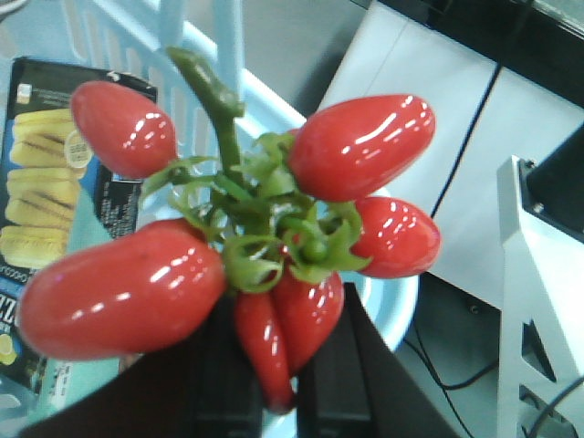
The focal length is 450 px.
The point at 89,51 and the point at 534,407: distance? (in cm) 42.2 cm
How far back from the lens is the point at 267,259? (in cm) 8.5 cm
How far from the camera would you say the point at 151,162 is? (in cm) 11.5 cm
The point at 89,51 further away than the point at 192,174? yes
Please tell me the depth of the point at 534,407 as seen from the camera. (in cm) 36.6 cm
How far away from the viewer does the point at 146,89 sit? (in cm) 24.6 cm
